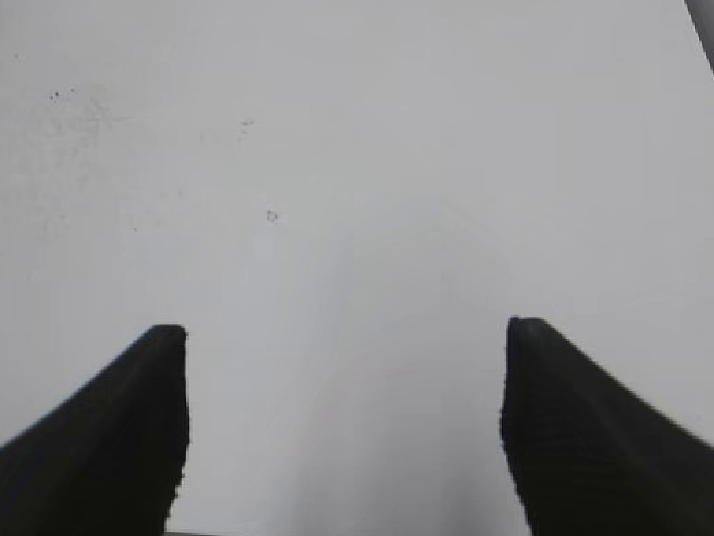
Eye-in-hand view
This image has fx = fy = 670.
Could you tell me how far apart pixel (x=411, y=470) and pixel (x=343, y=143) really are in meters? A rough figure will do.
0.22
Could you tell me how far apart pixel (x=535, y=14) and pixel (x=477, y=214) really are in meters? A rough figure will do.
0.22
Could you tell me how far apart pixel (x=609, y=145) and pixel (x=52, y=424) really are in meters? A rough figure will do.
0.45
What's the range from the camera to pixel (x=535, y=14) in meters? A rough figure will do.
0.55
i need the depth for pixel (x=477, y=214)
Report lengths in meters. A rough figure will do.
0.43
